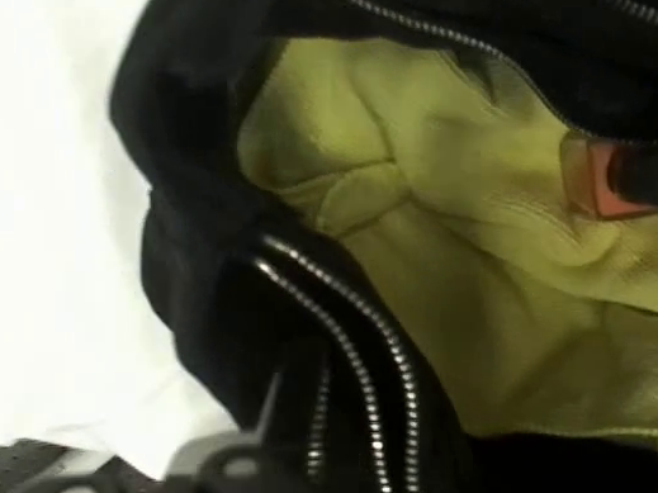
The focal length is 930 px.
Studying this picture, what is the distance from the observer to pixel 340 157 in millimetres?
313

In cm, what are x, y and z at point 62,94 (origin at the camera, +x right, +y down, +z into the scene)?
(-9.9, -5.7, 35.8)

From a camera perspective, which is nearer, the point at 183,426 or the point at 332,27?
the point at 332,27

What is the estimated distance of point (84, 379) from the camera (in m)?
0.422

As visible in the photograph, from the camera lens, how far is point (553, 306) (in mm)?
317

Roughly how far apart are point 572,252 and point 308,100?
102mm

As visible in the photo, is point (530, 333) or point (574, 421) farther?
point (530, 333)

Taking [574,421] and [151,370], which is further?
[151,370]

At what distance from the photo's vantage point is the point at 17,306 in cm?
41.0

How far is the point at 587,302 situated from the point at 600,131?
7.5cm

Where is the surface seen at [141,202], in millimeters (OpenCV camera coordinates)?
(-74, -18, 376)

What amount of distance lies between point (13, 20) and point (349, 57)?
5.10 inches

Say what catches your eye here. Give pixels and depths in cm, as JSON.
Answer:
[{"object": "orange-red polish bottle", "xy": [588, 180], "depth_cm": 29.6}]

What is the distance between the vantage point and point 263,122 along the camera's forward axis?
319mm

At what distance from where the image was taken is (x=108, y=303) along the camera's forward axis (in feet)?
1.317

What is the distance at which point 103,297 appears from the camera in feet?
1.315

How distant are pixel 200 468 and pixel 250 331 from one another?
8.6cm

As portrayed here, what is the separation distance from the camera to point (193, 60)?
19.8 cm
